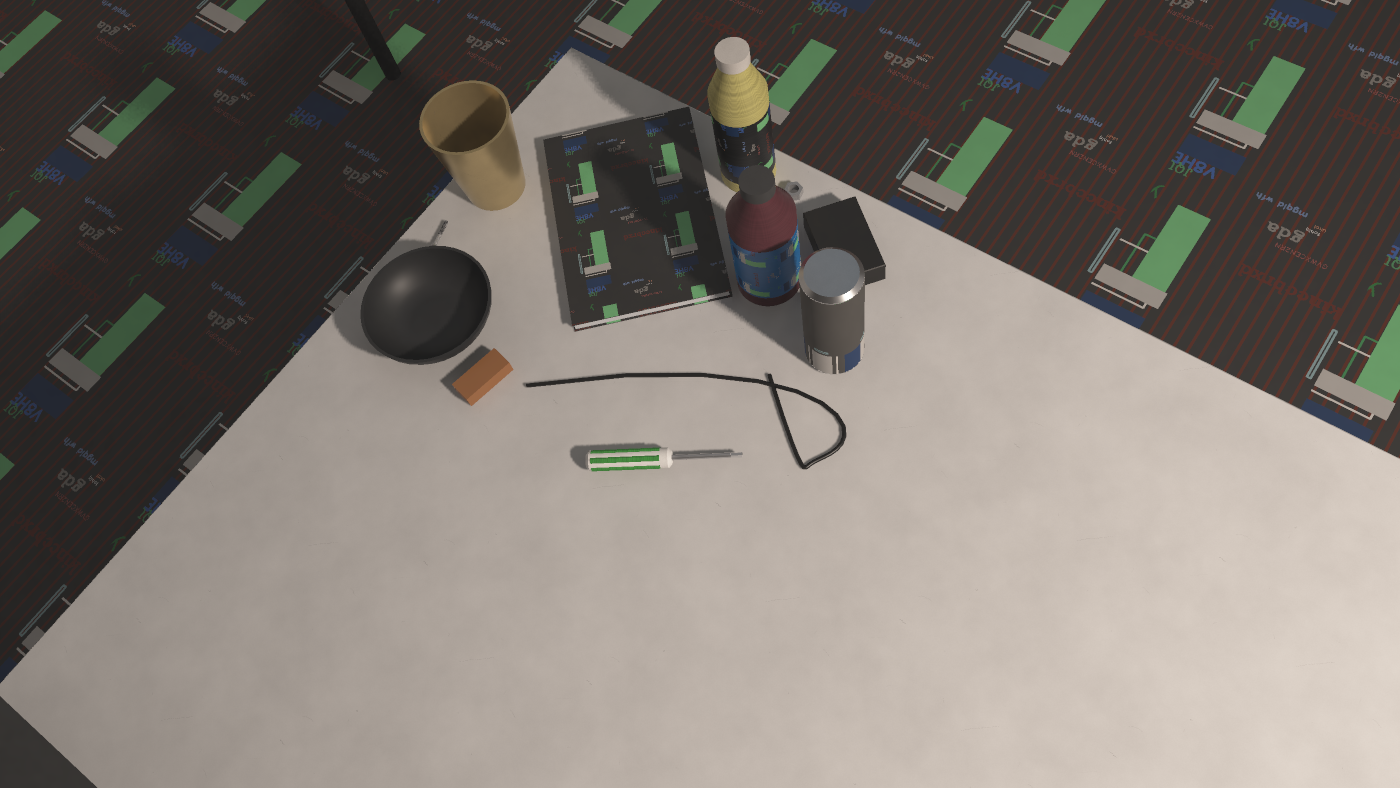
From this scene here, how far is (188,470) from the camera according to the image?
1.782m

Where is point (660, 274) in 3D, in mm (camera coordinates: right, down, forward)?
(-37, -112, 1107)

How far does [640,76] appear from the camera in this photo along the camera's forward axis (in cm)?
200.7

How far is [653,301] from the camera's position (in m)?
1.095

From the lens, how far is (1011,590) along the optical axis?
3.121ft

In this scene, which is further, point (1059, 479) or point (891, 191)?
point (891, 191)

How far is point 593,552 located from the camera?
100.8 centimetres

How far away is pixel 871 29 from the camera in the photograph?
78.37 inches

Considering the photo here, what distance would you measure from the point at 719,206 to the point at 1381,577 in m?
0.648

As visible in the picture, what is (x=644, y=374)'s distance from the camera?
1.072 meters

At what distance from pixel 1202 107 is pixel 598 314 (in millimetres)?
1213

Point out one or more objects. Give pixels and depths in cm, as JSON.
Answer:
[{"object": "block", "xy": [482, 376], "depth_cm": 107.9}]

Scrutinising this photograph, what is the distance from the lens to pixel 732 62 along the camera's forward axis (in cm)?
100.1

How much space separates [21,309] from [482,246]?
1206mm

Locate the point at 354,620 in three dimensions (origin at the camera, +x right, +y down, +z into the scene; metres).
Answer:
(-0.295, 0.194, 1.008)

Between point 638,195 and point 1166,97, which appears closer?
point 638,195

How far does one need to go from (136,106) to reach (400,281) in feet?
4.232

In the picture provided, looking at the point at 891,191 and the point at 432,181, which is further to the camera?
the point at 432,181
